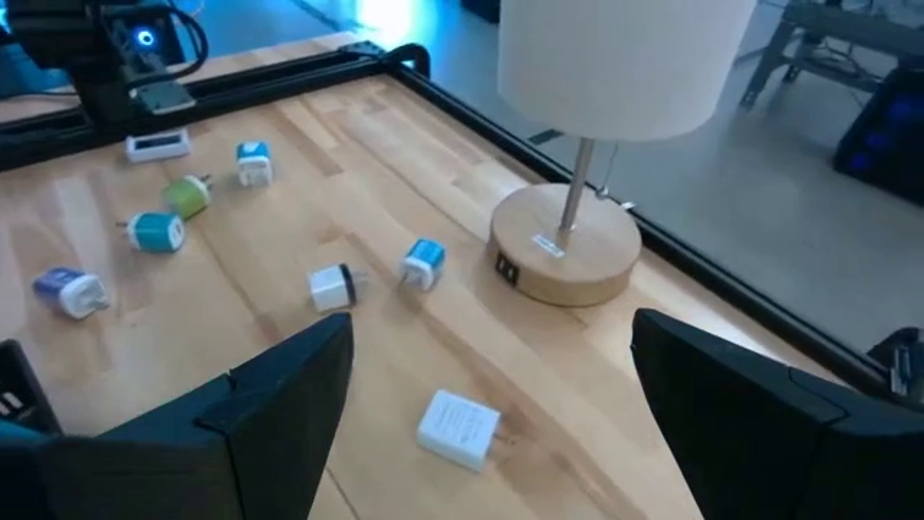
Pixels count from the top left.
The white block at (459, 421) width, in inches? 1.8in
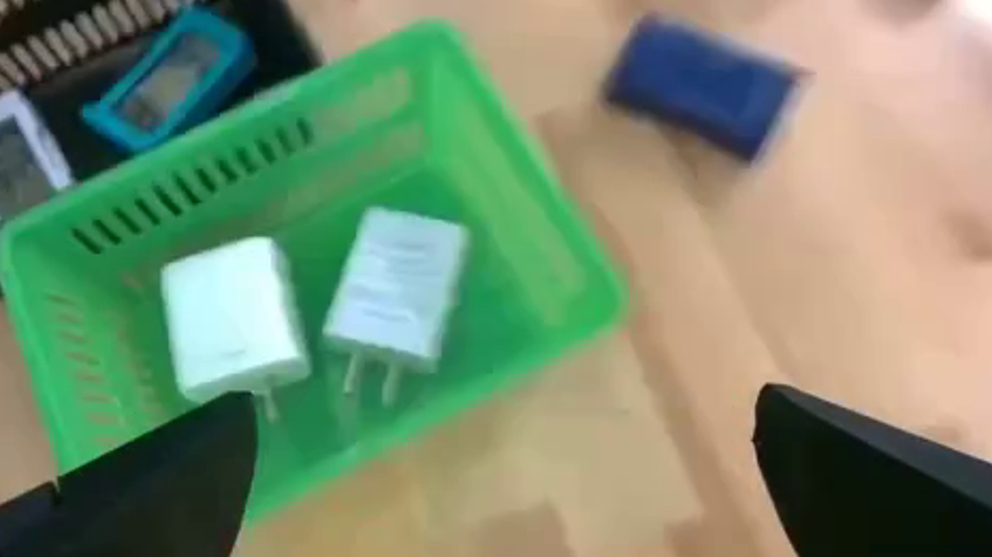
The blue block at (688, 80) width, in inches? 1.4in
